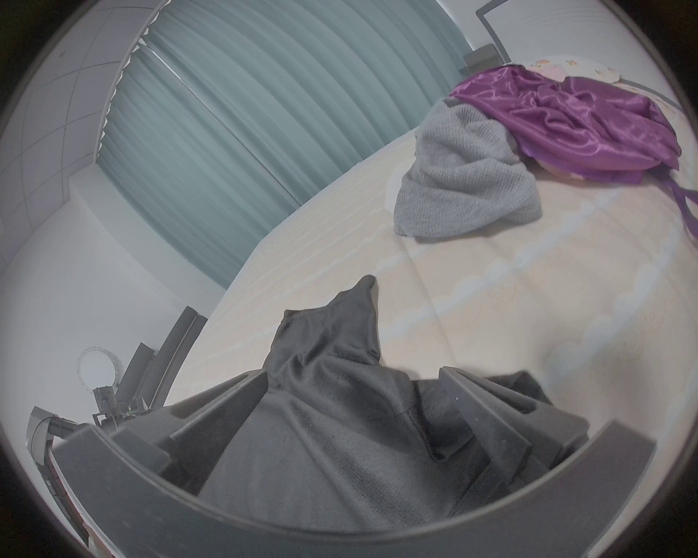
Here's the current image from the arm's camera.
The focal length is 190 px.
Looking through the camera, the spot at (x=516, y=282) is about ten centimetres away.
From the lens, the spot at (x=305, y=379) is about fifteen centimetres away.
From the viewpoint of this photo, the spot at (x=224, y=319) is fifty-one centimetres away.
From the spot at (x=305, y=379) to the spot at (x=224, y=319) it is fifty centimetres.
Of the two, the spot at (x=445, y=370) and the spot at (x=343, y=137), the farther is the spot at (x=343, y=137).
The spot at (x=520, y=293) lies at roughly ten centimetres from the camera.
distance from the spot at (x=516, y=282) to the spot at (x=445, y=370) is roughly eight centimetres
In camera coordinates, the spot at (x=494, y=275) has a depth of twelve centimetres.
